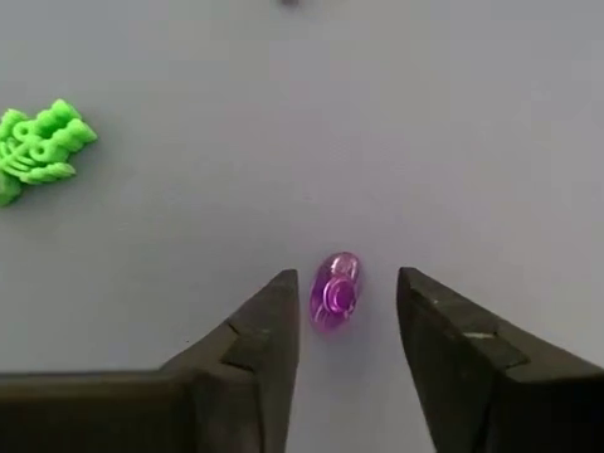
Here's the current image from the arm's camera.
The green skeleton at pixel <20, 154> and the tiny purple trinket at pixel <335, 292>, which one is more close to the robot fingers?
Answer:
tiny purple trinket
